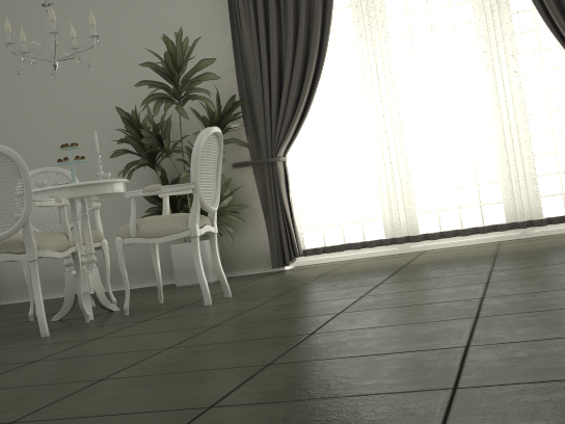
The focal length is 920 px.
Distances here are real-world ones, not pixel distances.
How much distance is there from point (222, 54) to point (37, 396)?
5466 millimetres

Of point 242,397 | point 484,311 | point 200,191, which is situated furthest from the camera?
point 200,191

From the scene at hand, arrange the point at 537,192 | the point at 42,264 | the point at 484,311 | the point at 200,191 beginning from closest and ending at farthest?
the point at 484,311 < the point at 200,191 < the point at 537,192 < the point at 42,264

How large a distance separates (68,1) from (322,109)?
263cm

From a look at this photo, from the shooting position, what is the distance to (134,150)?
822 cm

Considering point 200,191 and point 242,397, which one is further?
point 200,191

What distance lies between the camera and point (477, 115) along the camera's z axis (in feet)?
24.5

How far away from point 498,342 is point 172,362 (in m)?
1.14

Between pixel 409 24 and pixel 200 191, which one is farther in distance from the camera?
pixel 409 24

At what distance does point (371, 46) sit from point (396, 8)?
37cm

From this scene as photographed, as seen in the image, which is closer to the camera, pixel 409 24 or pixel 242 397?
pixel 242 397

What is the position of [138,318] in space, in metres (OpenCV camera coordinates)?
(-0.81, 0.60, 5.17)

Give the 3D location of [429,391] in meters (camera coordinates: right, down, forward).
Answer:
(0.35, 0.42, 2.22)

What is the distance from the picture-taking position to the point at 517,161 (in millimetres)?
7336

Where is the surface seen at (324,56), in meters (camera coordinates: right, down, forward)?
(0.34, -1.28, 7.53)

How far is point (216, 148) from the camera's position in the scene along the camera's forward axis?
18.7 ft

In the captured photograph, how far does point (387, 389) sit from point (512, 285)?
213 cm

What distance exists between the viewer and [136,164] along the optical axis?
7.63 meters

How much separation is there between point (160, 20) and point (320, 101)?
1.66 metres

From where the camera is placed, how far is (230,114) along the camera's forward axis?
24.6 feet

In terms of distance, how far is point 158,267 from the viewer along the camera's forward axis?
598 centimetres

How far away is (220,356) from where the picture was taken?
3236 mm

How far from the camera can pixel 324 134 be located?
7.75 meters
